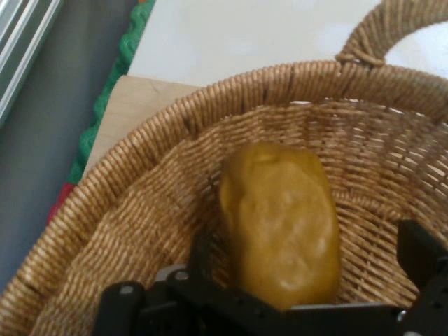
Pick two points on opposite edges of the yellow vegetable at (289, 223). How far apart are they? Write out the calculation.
Actual size ~ 4.9 cm
Endpoints: (228, 232), (336, 217)
Apparent size = sqrt((336 - 228)**2 + (232 - 217)**2) = 109 px
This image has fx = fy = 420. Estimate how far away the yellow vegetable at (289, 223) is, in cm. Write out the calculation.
Depth = focal length * actual size / apparent size = 420 * 4.9 / 109 = 18.9 cm
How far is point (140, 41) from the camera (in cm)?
32.9
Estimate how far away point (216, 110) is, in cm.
20.6
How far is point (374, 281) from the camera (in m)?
0.228
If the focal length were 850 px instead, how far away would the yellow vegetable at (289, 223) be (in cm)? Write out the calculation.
Depth = focal length * actual size / apparent size = 850 * 4.9 / 109 = 38.2 cm
